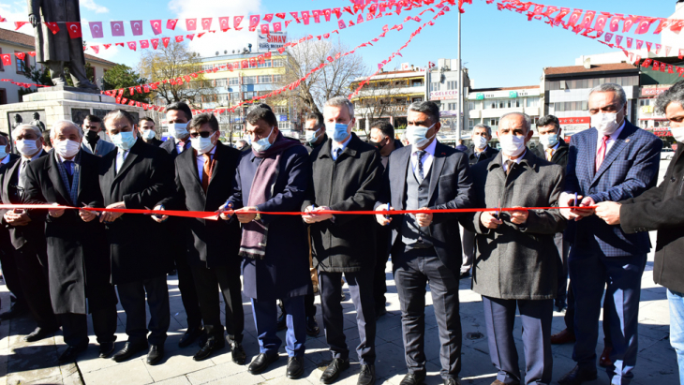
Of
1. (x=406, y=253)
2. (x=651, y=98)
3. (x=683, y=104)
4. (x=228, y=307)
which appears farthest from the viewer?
(x=651, y=98)

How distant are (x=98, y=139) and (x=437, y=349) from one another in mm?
5622

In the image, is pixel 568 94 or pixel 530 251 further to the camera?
pixel 568 94

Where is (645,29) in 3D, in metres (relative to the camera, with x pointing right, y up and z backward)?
(5.08, 2.73, -6.74)

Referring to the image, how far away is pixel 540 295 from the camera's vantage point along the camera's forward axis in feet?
8.87

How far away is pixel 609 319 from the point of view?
2.99 m

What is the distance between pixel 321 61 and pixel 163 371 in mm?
28216

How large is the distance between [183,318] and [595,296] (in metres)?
4.19

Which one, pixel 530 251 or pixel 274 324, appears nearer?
pixel 530 251

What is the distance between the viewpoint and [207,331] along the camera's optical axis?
3.80 meters

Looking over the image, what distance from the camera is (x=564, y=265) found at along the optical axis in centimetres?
437

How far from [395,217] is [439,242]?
0.41 meters

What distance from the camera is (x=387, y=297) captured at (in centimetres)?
523

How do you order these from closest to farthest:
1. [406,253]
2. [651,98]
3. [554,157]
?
[406,253] → [554,157] → [651,98]

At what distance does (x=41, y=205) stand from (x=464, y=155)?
3638mm

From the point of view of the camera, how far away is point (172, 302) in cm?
530

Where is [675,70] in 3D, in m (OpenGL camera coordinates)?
(7.35, 2.69, -8.88)

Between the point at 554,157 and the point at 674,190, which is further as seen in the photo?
the point at 554,157

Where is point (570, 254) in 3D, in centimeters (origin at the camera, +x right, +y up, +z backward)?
(181, -49, -320)

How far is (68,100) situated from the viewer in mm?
9086

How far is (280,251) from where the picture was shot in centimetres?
336

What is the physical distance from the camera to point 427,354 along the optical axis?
3621 mm

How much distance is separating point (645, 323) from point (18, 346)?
20.9 feet
